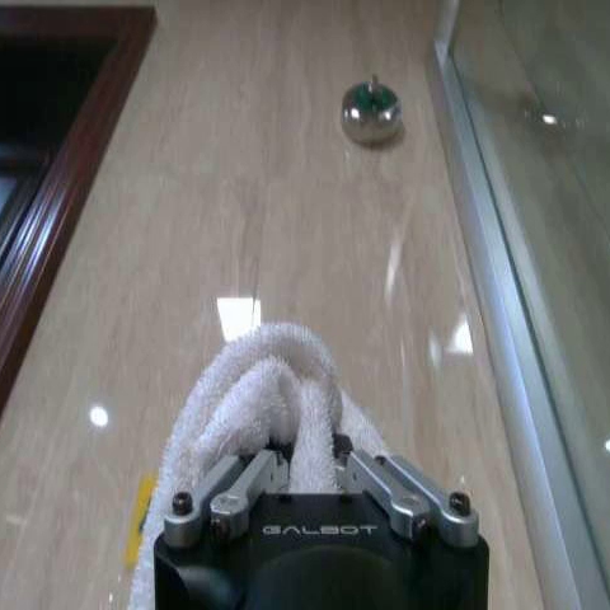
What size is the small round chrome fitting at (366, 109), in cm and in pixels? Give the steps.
True span: about 9.0 cm
Opposite edges: (342, 113), (400, 106)
Apparent span = sqrt((400 - 342)^2 + (113 - 106)^2) = 58 px
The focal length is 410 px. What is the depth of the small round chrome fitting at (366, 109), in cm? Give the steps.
Depth = focal length * true span / apparent span = 410 * 9.0 / 58 = 63.6 cm
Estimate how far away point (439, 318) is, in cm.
47.3
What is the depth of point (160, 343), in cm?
46.7
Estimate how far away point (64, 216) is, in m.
0.552
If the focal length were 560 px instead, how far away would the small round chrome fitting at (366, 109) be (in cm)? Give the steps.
Depth = focal length * true span / apparent span = 560 * 9.0 / 58 = 86.9 cm
